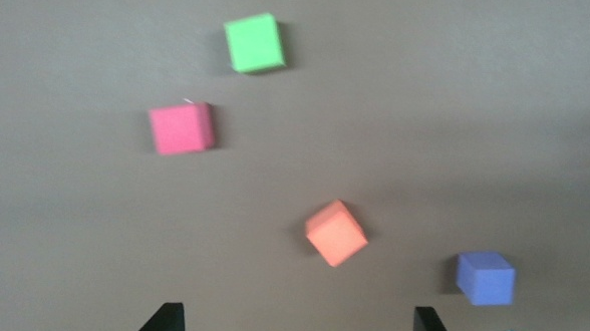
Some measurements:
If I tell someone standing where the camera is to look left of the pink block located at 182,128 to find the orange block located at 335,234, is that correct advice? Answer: no
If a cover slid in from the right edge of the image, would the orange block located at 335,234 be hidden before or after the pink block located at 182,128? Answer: before
